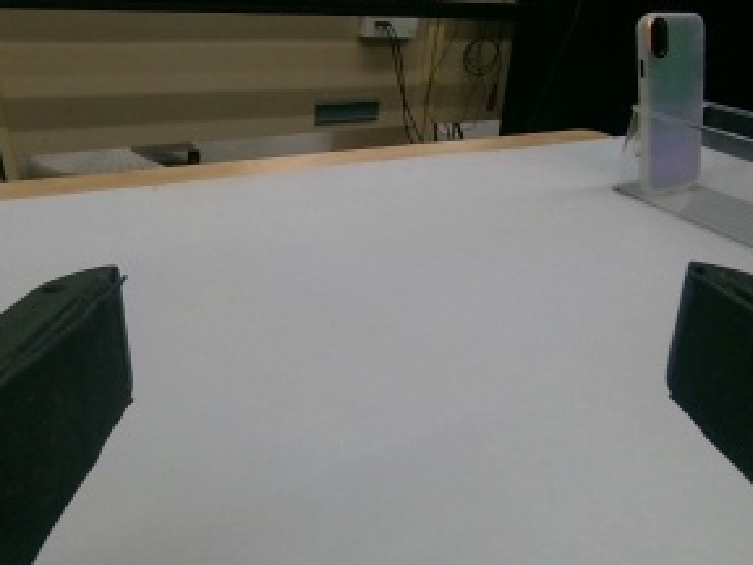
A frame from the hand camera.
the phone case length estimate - 151 millimeters.
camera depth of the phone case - 473 millimeters.
